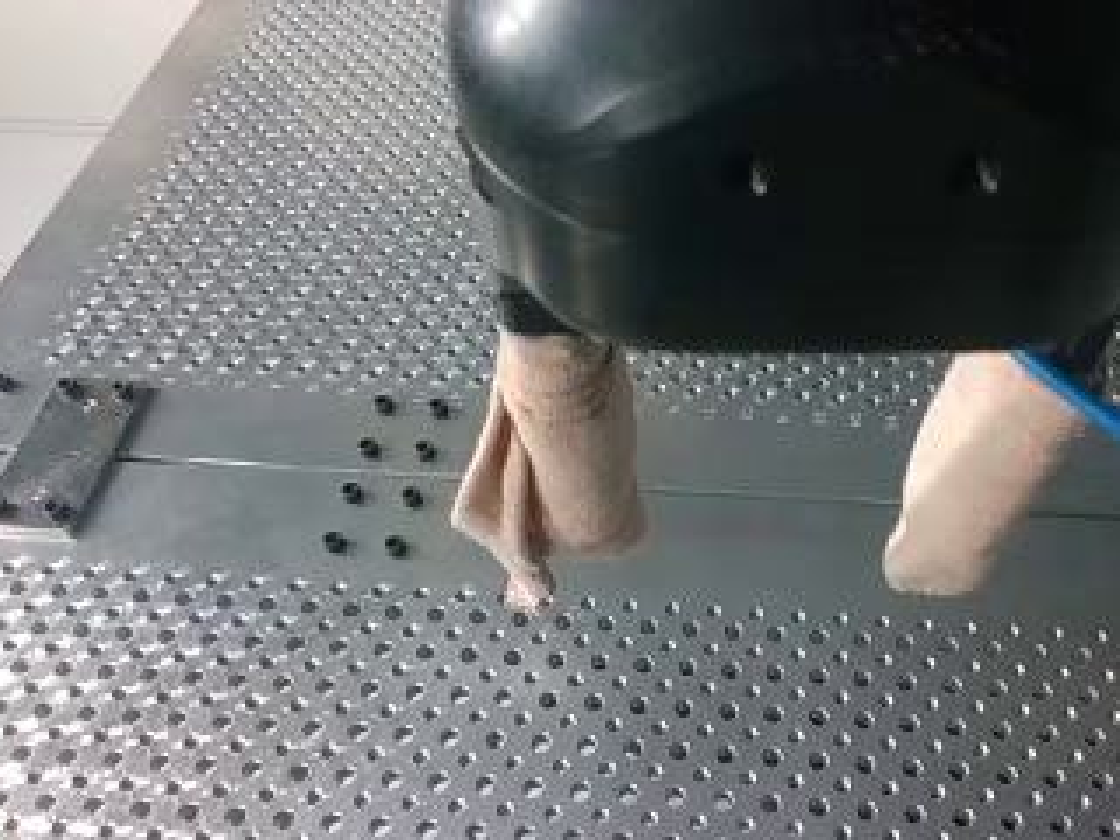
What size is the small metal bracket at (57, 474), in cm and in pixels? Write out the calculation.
Real size: about 9.7 cm
Endpoints: (21, 536), (112, 383)
Apparent size = sqrt((112 - 21)^2 + (536 - 383)^2) = 178 px
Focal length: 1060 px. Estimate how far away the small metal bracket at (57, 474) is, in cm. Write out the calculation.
Distance from the camera = focal length * real size / apparent size = 1060 * 9.7 / 178 = 57.8 cm
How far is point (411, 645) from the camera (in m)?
0.49
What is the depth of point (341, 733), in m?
0.46
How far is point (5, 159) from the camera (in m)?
1.79
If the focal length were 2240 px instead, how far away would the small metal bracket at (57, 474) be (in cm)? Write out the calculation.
Distance from the camera = focal length * real size / apparent size = 2240 * 9.7 / 178 = 122.1 cm
